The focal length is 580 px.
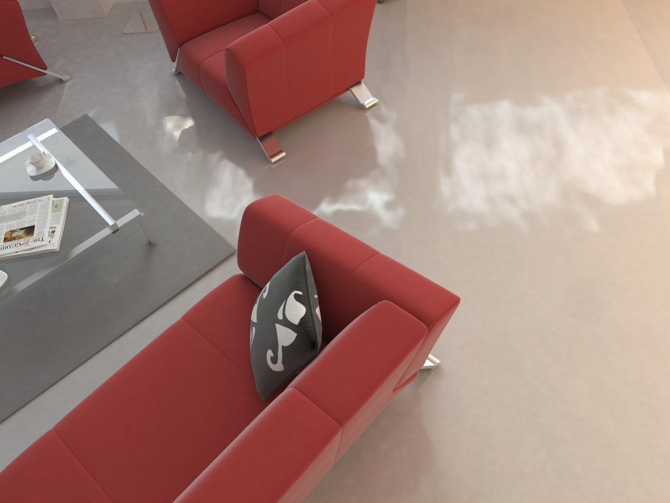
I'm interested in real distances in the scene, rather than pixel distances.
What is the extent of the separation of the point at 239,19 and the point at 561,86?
2.08m

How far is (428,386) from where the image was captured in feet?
8.08

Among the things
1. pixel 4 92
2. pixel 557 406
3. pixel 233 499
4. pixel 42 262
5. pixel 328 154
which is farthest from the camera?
pixel 4 92

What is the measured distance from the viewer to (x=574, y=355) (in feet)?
8.17

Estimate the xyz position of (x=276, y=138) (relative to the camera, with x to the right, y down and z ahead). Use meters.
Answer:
(-0.36, -0.69, 3.55)

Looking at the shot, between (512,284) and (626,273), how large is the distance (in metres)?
0.53

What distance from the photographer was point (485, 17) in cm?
417

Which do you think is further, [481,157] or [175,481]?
[481,157]

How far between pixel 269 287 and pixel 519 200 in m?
1.60

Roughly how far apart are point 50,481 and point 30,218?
4.60ft

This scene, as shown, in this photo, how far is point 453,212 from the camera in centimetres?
305

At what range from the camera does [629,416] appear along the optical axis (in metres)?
2.31

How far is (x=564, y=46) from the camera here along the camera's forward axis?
3.87 m

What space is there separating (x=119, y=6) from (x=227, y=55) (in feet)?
7.66

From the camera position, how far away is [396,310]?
72.9 inches

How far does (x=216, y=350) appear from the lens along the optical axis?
2218 millimetres

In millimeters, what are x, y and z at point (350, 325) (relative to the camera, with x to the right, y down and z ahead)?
(50, 240, 1872)

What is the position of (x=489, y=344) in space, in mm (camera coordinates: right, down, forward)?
(680, 411, 2560)

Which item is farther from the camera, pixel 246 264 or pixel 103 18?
pixel 103 18

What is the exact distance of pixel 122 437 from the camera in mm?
2033

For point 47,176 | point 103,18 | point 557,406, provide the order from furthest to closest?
point 103,18 → point 47,176 → point 557,406

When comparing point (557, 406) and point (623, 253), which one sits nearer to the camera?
point (557, 406)

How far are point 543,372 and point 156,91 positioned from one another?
10.0 feet
